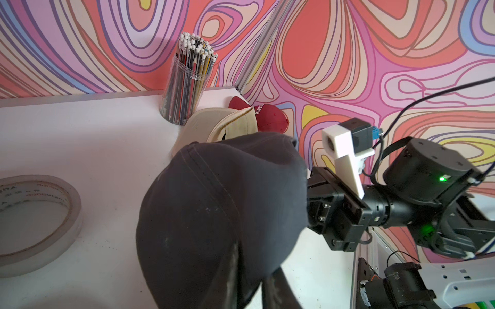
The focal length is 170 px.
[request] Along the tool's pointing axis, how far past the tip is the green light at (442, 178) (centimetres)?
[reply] 10.2
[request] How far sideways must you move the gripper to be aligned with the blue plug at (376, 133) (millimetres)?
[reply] right: 150
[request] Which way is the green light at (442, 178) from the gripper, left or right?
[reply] right
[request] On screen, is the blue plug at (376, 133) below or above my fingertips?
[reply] above
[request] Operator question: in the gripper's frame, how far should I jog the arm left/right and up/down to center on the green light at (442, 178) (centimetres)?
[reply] right: 22.3 and down: 2.8
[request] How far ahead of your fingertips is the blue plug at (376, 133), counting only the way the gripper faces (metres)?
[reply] 0.127
